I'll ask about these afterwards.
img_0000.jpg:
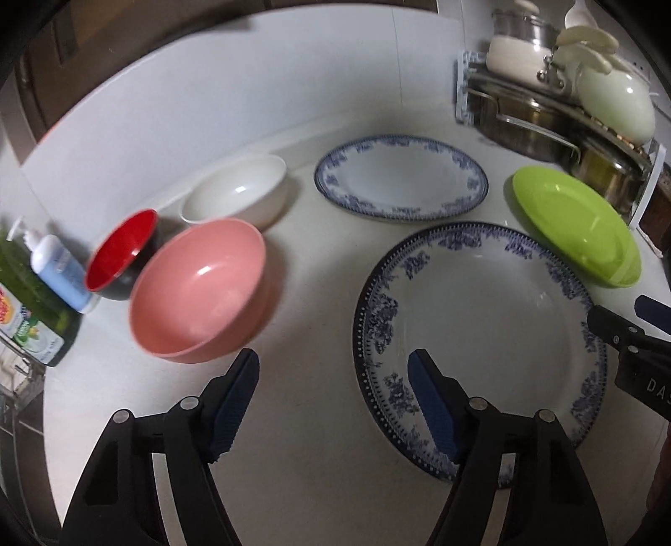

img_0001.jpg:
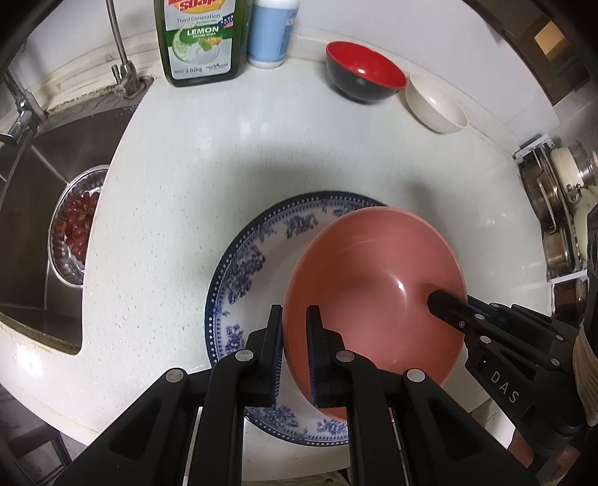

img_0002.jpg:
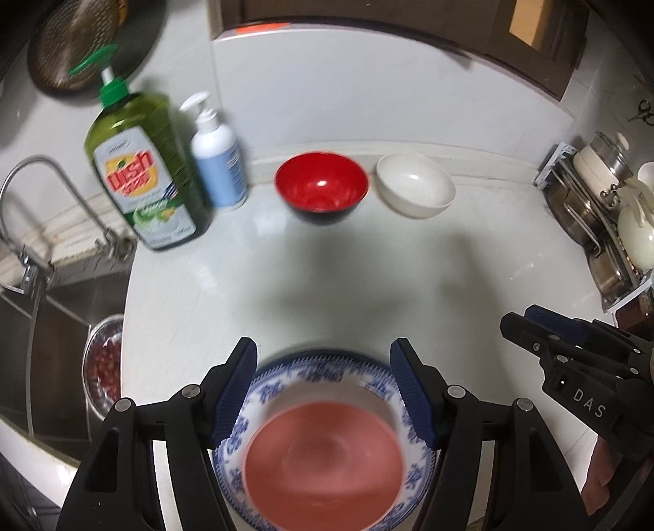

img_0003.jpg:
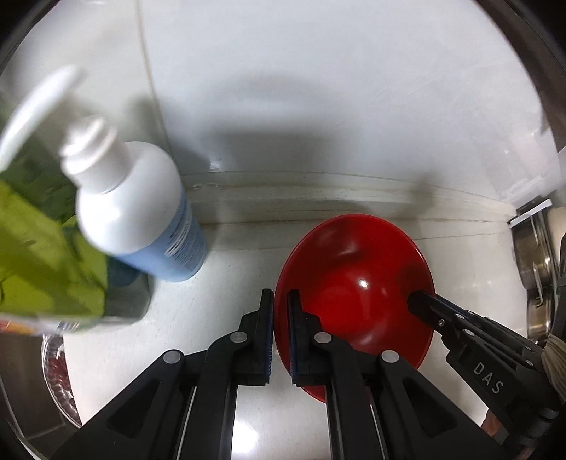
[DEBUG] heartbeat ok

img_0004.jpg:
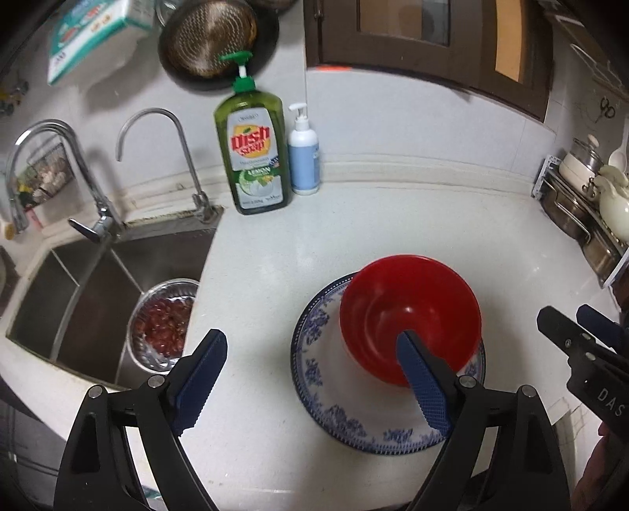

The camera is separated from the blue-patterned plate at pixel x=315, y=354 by 23 cm.
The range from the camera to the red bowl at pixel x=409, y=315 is 22 cm.
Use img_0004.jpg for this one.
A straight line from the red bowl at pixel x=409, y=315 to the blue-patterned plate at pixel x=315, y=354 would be 10 cm long.
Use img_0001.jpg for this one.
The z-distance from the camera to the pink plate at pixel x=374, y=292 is 16 cm.
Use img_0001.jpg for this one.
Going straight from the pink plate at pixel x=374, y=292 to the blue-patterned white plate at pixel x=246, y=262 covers 10 cm.
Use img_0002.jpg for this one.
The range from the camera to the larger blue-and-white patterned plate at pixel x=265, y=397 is 21 cm.
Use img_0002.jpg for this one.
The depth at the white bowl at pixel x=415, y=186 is 39 cm.
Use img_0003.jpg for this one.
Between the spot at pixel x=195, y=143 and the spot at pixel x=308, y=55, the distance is 9 cm.
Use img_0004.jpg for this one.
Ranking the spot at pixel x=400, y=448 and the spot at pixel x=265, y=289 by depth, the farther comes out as the spot at pixel x=265, y=289.
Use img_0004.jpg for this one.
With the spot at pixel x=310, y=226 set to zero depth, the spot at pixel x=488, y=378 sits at -19 cm.
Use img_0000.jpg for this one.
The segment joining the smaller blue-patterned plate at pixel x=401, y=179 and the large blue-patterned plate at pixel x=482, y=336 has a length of 21 cm.
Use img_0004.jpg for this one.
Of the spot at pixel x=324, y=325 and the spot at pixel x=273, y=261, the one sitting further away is the spot at pixel x=273, y=261.
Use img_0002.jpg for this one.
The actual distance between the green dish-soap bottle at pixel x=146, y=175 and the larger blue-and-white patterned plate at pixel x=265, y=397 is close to 26 cm.
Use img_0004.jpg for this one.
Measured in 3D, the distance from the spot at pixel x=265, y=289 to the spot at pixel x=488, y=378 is 31 cm.
